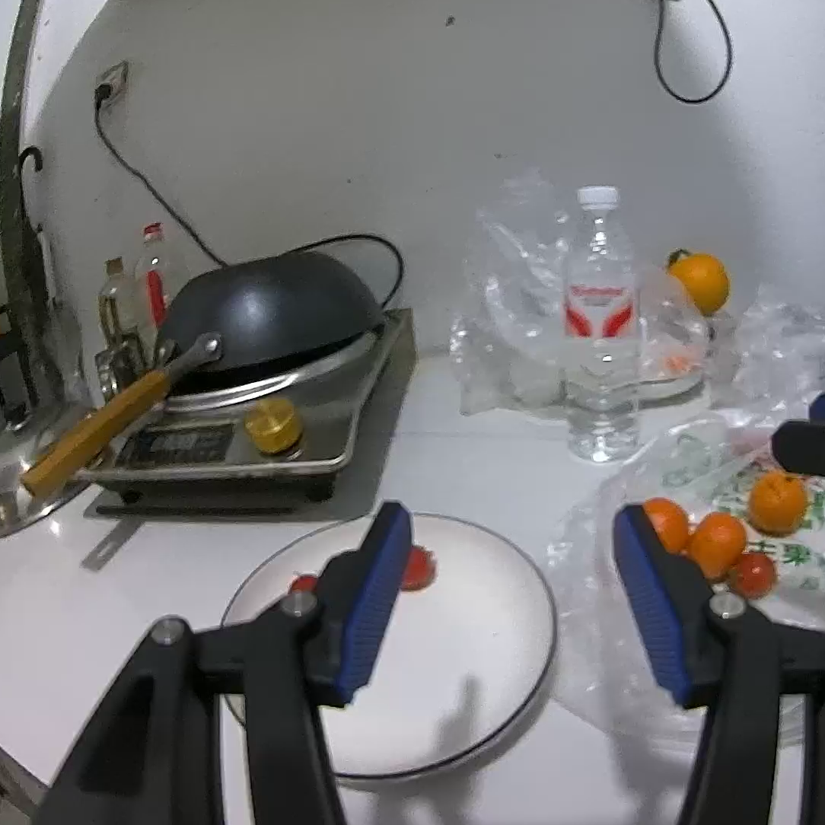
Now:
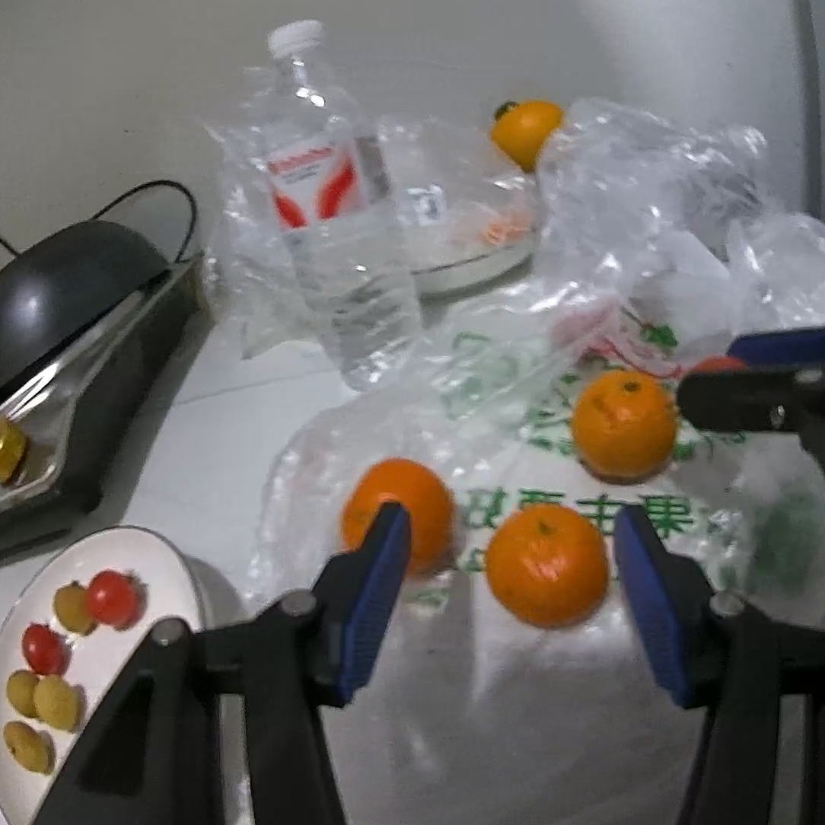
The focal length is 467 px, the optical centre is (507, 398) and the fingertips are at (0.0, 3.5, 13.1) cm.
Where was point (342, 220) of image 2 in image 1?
[615, 341]
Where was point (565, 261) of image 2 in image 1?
[745, 398]
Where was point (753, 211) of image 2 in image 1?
out of view
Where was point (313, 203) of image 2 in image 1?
[600, 324]
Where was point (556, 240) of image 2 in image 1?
[742, 383]
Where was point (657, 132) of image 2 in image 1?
[812, 321]
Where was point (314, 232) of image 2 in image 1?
[593, 343]
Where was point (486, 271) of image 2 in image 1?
[673, 390]
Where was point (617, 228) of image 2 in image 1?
[780, 382]
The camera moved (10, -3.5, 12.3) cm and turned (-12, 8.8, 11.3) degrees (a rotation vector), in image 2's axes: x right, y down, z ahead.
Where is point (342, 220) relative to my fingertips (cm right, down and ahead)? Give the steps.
Same point in image 1: (615, 341)
Lens distortion: too large to triangulate
Estimated depth ≈ 22.2 cm
Right of the camera ≈ -8.6 cm
Down from the camera ≈ -9.3 cm
From the fingertips = (right, down, depth) - fingertips = (-8.6, -9.3, 22.2) - (0.0, 3.5, 13.1) = (-8.6, -12.8, 9.1) cm
Between the fingers? no
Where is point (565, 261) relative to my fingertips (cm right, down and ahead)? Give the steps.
Same point in image 1: (745, 398)
Lens distortion: too large to triangulate
Estimated depth ≈ 23.5 cm
Right of the camera ≈ 3.1 cm
Down from the camera ≈ -7.1 cm
From the fingertips = (right, down, depth) - fingertips = (3.1, -7.1, 23.5) - (0.0, 3.5, 13.1) = (3.1, -10.6, 10.4) cm
Between the fingers? no
